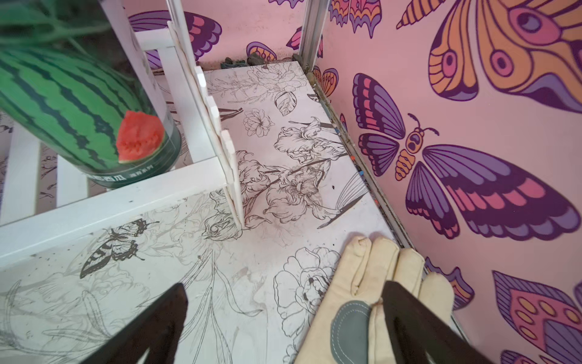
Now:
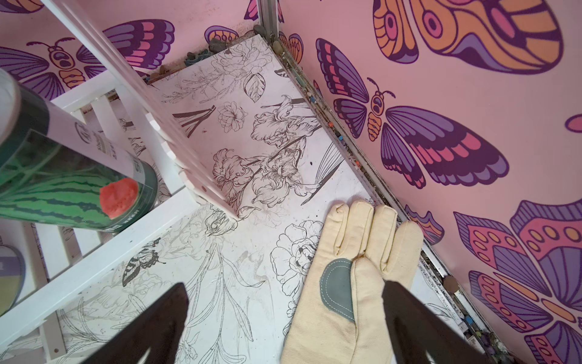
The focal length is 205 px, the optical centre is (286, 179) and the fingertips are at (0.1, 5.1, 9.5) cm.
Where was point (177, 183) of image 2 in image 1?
[204, 152]
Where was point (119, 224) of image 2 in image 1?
[124, 175]
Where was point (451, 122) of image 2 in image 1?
[508, 165]
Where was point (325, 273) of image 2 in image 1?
[338, 315]
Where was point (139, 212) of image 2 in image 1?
[152, 169]
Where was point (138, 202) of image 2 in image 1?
[156, 156]
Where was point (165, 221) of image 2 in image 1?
[181, 188]
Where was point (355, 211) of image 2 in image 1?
[379, 248]
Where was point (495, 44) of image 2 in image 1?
[579, 85]
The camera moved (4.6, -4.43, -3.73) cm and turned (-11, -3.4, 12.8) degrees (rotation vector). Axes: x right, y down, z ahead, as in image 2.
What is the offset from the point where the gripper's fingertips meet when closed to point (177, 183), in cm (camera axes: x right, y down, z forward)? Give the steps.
Same point in image 1: (204, 152)
Lens distortion: small
Without the rotation = (204, 152) rotated by (11, 3.4, -12.8) degrees = (207, 130)
Shift in y = 130 − 183 = -53 px
Pixels from centre = 130 − 179 = -49 px
Depth = (focal length × move down − pixels from centre × move ahead) / shift = (205 × (-4.43) − (-49) × (-3.73)) / (-53) = (-908.15 − 182.77) / (-53) = -1090.92 / (-53) = 20.6 cm
Right of the camera = (x − centre x) × depth / focal length = (177 − 286) × 20.6 / 205 = -11.0 cm
Down from the camera = (y − centre y) × depth / focal length = (183 − 179) × 20.6 / 205 = 0.4 cm
Offset = (right, down, depth) − fingertips = (-11.0, 0.4, 20.6) − (0.1, 5.1, 9.5) = (-11.1, -4.7, 11.1) cm
Between the fingers? no
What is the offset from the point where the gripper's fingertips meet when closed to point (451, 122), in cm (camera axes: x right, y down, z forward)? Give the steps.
Same point in image 1: (508, 165)
Lens distortion: small
Without the rotation = (508, 165) rotated by (11, 3.4, -12.8) degrees = (536, 64)
Shift in x = 536 − 451 = 85 px
Pixels from centre = 536 − 286 = 250 px
Depth = (focal length × move right − pixels from centre × move ahead) / shift = (205 × 4.6 − 250 × (-3.73)) / 85 = (943 − (-932.5)) / 85 = 1875.5 / 85 = 22.1 cm
Right of the camera ≈ 18.0 cm
Down from the camera ≈ -5.7 cm
Offset = (right, down, depth) − fingertips = (18.0, -5.7, 22.1) − (0.1, 5.1, 9.5) = (17.9, -10.8, 12.6) cm
Between the fingers? no
